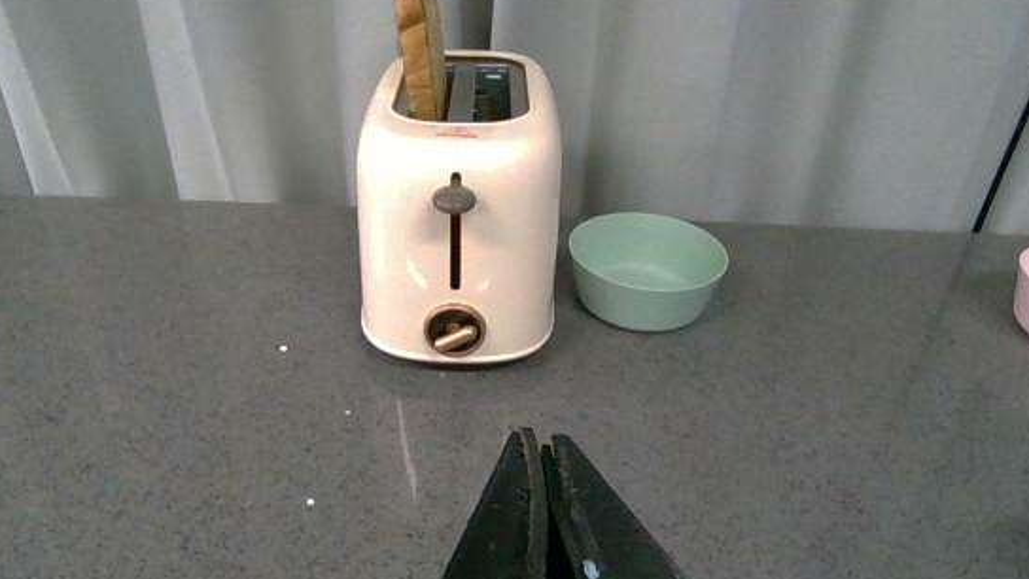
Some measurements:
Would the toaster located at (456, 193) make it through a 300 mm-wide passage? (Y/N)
Y
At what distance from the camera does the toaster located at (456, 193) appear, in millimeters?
About 420 mm.
